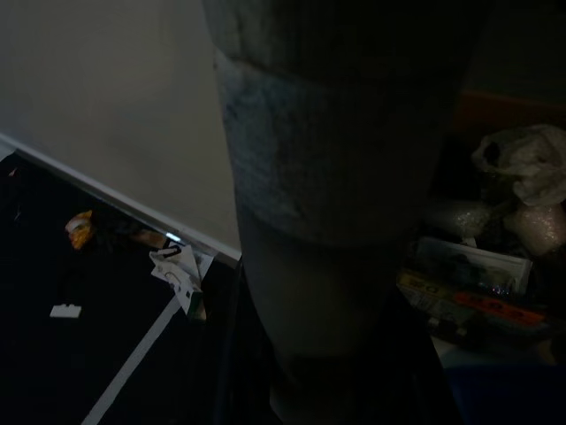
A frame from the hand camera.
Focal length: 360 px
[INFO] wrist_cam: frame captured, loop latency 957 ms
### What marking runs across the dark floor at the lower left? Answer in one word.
Stripe

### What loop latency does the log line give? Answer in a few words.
957 ms

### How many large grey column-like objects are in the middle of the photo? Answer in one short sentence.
There is one large grey column-like object in the middle.

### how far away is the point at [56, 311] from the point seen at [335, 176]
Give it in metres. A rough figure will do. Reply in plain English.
Straight-line distance, the point seen at [335, 176] to the point at [56, 311]: 1.01 m.

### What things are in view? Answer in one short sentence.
A large grey column-like object, a pale wall, a dark floor with scattered litter, and a pile of packages and wrapped items are in view.

